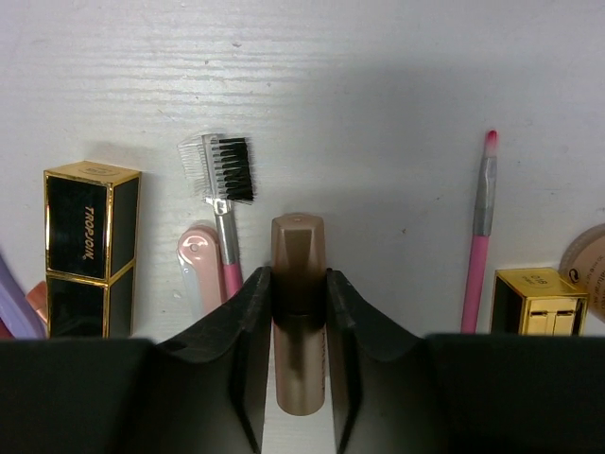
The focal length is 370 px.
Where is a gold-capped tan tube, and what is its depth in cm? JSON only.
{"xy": [297, 234], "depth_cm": 12.7}
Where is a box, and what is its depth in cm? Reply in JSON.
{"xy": [91, 198], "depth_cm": 12.1}
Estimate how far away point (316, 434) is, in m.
0.175
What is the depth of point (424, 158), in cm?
13.6
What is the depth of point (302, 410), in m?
0.144
